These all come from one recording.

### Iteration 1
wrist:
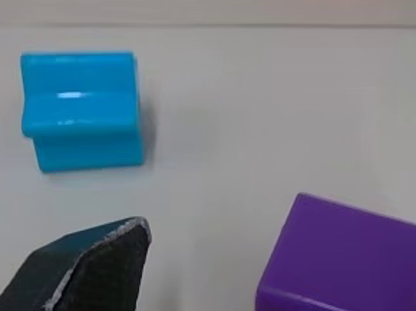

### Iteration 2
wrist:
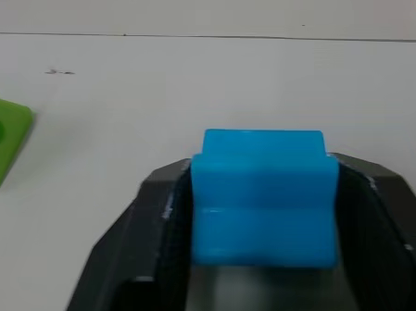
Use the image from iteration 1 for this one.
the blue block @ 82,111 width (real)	0.031m.
